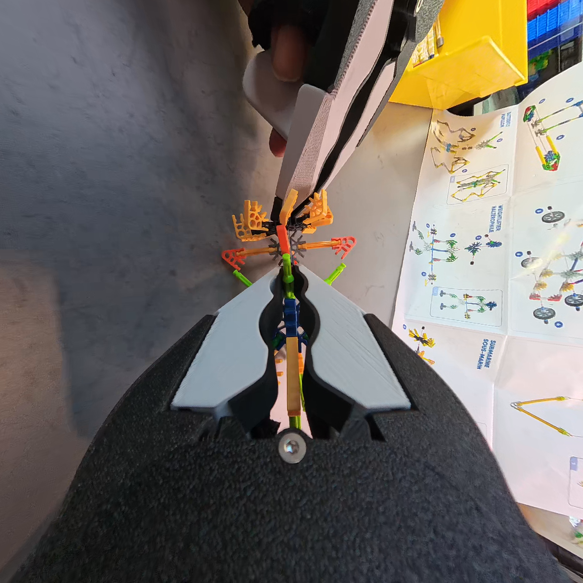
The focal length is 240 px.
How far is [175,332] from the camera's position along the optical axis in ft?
0.443

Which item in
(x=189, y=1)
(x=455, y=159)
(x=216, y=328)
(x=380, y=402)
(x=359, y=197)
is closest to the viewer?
(x=380, y=402)

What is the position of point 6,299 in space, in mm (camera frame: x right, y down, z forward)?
(-109, 3, 94)

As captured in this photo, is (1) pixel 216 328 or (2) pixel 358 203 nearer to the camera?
(1) pixel 216 328

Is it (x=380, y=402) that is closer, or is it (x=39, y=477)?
(x=380, y=402)

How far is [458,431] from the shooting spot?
2.31 inches

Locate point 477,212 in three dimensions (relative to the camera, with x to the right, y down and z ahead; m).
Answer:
(0.261, -0.111, 0.343)

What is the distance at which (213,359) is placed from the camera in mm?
77

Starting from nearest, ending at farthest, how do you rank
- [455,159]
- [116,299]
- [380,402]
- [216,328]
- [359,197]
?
[380,402] → [216,328] → [116,299] → [359,197] → [455,159]

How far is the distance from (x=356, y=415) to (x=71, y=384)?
0.121 m

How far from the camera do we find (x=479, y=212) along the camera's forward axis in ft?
1.121

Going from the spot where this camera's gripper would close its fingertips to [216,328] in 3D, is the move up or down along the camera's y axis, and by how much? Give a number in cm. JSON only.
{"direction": "down", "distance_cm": 2.8}

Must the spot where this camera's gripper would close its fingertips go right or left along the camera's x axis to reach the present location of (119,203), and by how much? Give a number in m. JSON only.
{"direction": "left", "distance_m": 0.082}

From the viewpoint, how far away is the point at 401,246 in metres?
0.323

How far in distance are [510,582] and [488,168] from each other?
47.3 centimetres

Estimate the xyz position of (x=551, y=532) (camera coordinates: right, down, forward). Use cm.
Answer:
(35.5, 32.9, 33.4)

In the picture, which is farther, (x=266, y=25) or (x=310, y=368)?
(x=266, y=25)

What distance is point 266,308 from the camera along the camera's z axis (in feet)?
0.322

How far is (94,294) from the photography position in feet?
0.365

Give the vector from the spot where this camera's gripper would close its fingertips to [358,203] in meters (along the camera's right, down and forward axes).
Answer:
(0.070, -0.076, 0.100)

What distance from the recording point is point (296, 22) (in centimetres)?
9.8

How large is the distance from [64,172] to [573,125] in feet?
1.674

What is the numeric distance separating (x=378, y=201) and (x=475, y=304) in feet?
0.591

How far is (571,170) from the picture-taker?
0.287 m

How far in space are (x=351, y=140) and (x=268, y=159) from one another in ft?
0.209

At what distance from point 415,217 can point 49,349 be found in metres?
0.392

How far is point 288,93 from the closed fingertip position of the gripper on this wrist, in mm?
88
